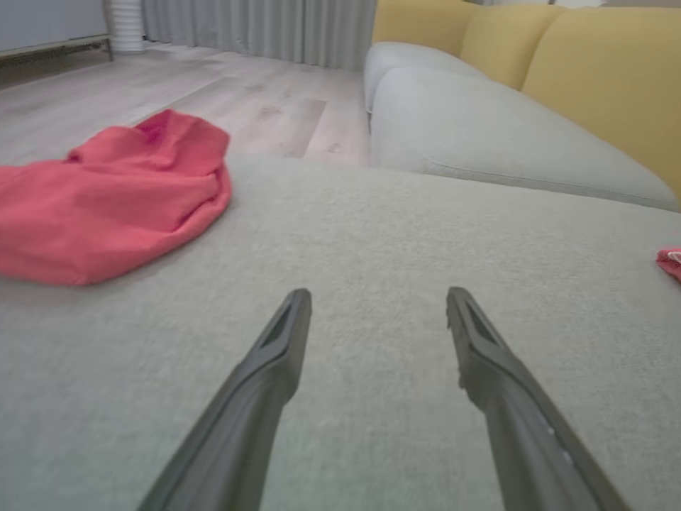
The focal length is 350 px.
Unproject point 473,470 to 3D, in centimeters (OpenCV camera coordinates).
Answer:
(5.6, 9.1, 13.6)

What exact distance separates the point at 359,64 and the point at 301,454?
3.692m

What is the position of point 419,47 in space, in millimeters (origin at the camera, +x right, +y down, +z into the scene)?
(481, -1264, 2105)

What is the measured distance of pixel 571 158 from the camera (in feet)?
1.986

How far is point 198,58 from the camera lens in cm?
290.0

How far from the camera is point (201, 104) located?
1.856 m

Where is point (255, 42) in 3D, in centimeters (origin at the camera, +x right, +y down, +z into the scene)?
(-76.5, -194.3, 329.9)

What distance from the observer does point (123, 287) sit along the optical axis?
0.205 metres

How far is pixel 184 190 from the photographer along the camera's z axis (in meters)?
0.243

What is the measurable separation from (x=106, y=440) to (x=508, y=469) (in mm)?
153

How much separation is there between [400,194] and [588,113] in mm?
993

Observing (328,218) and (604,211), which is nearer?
(328,218)

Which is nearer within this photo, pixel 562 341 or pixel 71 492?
pixel 71 492

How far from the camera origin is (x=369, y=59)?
2.179m

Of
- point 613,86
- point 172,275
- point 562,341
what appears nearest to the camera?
point 562,341

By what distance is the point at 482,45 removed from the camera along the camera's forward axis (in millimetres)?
1940

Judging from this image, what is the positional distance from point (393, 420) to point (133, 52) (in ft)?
11.243

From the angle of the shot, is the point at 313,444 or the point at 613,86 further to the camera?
the point at 613,86

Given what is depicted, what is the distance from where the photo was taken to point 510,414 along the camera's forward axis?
0.208 ft

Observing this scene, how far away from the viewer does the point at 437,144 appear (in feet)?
2.016

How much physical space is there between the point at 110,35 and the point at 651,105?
2957 mm

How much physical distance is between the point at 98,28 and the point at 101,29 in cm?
2.4

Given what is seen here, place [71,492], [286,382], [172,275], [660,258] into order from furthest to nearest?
[660,258] → [172,275] → [71,492] → [286,382]
